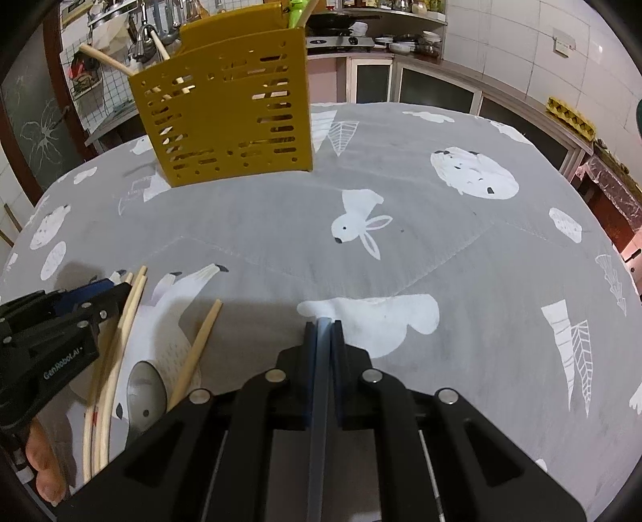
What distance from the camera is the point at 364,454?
0.088m

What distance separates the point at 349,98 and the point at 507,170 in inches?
45.14

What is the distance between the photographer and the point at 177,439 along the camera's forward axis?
4.5cm

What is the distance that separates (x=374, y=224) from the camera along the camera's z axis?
0.169 m

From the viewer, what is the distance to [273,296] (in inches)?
5.47

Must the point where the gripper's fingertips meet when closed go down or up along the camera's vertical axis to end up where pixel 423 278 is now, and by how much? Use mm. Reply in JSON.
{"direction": "up", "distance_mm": 28}

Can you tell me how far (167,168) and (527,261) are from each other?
33.4cm

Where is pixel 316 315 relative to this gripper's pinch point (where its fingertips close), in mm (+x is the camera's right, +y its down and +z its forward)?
(-4, -8, 3)

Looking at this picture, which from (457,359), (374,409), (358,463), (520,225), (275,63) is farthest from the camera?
(520,225)

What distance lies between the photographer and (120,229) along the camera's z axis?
18.2 centimetres

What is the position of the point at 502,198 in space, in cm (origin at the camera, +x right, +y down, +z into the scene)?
(17.6, -6.3, 18.8)

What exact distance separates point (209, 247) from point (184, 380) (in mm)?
93

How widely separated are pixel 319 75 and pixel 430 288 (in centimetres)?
123.7

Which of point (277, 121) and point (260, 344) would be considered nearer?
point (260, 344)

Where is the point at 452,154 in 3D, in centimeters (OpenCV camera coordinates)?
(14.4, -12.1, 22.8)

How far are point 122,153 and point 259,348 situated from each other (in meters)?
0.421

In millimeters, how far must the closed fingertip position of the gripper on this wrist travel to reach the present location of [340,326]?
16

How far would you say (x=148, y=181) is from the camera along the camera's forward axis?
22.4 cm

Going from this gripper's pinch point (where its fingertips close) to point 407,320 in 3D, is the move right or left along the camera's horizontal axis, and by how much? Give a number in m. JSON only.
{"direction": "right", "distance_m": 0.046}

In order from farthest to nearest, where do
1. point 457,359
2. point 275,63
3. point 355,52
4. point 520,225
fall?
point 355,52 → point 520,225 → point 275,63 → point 457,359

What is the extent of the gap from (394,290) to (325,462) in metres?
0.101

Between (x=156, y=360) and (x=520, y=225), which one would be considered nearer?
(x=156, y=360)

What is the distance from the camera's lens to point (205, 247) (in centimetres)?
16.2

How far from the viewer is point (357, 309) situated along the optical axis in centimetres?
13.3

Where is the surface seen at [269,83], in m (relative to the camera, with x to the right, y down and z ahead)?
(-0.040, -0.136, 0.148)

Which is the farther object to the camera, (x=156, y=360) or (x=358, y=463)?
(x=156, y=360)

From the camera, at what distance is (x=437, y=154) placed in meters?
0.226
